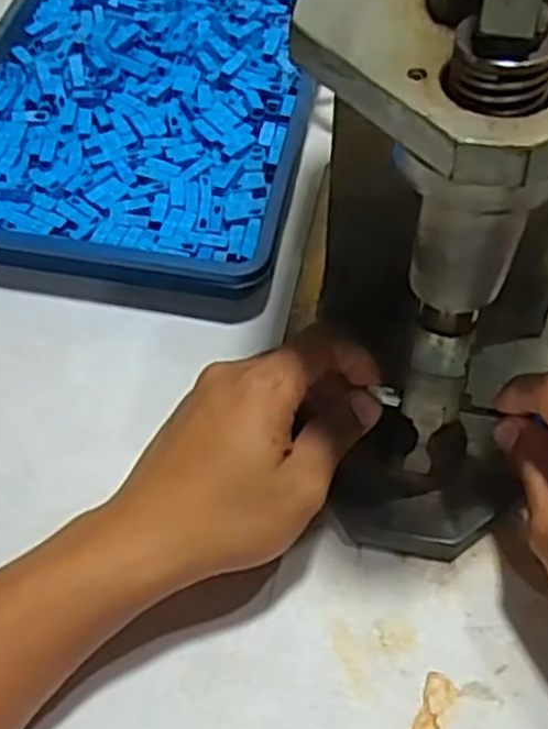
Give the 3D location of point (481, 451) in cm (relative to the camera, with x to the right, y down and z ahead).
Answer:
(10.1, 4.3, 41.5)

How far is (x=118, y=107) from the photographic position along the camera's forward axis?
57.8 cm

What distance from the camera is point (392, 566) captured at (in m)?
0.40

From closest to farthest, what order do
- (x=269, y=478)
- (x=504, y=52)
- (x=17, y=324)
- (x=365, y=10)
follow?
(x=504, y=52) → (x=365, y=10) → (x=269, y=478) → (x=17, y=324)

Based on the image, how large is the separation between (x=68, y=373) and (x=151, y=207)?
123mm

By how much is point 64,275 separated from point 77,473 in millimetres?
137

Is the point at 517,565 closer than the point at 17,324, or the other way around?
the point at 517,565

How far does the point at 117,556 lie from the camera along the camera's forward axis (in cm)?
32.3

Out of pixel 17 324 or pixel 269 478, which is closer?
pixel 269 478

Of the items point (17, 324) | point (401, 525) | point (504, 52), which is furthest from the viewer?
point (17, 324)

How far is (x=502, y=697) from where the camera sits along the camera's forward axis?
36.0 cm

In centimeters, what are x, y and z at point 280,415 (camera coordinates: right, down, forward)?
(0.2, 2.1, 34.6)

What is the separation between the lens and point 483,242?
28.9 centimetres

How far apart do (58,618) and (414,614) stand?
16.2 cm

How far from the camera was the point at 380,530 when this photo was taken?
0.39m

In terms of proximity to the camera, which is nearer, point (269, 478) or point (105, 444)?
point (269, 478)

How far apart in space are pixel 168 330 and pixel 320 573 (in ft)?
0.56

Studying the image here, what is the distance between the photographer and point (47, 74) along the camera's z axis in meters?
0.59

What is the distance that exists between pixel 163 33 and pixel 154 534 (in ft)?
1.38

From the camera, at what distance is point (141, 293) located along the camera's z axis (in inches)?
19.65

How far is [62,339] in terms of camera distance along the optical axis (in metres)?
0.49

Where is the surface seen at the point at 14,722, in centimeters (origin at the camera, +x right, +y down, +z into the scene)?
(-10.1, 14.0, 31.9)

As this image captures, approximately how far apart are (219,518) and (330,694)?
0.10m
